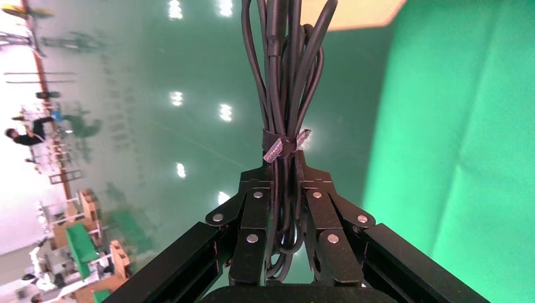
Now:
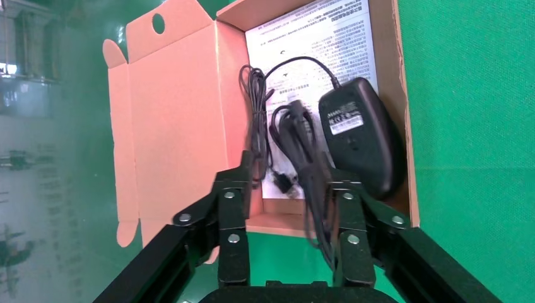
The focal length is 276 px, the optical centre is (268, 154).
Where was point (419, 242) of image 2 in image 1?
on the gripper
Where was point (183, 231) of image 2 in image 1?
on the gripper
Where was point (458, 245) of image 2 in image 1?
out of view
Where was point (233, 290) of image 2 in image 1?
on the gripper
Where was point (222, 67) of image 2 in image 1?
out of view
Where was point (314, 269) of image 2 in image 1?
[484, 38]
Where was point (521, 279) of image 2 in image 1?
out of view
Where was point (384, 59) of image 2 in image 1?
out of view
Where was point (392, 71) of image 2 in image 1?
out of view
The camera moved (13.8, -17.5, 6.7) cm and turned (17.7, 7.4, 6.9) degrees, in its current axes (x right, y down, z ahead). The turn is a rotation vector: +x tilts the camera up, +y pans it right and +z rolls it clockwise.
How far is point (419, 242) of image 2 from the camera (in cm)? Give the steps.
Same point in image 1: it moves with the camera, so can't triangulate
Depth ≈ 9.5 cm
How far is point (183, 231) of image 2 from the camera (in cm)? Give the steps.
Same point in image 1: it moves with the camera, so can't triangulate
Depth ≈ 10.0 cm
